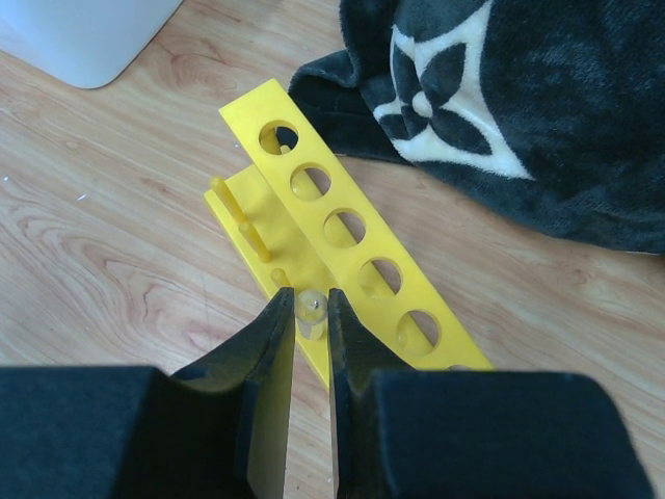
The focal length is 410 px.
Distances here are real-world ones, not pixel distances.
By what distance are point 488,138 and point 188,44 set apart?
26.7 centimetres

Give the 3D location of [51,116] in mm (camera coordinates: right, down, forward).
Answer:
(-229, -107, 330)

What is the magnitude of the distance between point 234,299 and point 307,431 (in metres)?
0.10

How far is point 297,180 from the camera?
29.9 cm

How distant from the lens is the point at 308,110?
310mm

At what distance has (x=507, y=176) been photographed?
249 mm

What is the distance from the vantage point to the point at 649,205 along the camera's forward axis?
18.4 cm

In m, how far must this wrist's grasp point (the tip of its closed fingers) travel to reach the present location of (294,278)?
0.13

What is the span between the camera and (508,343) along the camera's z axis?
28.3 centimetres

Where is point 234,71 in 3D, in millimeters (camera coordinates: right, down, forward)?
(-81, -149, 341)

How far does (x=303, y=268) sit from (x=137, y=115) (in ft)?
0.63

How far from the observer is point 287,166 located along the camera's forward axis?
0.22 metres

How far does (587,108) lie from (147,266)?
28.8 centimetres

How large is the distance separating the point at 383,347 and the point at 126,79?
1.145ft

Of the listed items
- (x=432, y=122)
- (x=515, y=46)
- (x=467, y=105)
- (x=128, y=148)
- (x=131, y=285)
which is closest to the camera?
(x=515, y=46)

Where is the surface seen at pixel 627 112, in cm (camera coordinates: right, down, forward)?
(12.7, -5.7, 17.0)

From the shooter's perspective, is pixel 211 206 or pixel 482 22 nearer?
pixel 482 22

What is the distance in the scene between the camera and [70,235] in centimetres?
30.3

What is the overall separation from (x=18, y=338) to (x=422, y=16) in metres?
0.34

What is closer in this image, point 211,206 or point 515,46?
point 515,46

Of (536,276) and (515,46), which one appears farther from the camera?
(536,276)

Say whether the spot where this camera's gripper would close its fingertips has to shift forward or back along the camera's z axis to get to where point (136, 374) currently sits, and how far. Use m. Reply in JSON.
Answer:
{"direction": "back", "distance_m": 0.115}

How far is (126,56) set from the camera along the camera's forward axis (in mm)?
332

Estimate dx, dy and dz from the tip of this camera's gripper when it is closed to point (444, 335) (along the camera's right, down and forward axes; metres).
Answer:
(0.062, 0.023, 0.046)

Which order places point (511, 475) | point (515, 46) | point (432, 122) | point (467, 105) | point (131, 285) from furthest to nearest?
1. point (131, 285)
2. point (432, 122)
3. point (467, 105)
4. point (515, 46)
5. point (511, 475)

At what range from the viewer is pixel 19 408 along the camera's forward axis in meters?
0.03

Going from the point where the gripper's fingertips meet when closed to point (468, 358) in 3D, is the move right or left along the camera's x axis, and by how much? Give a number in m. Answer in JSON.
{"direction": "right", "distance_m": 0.073}
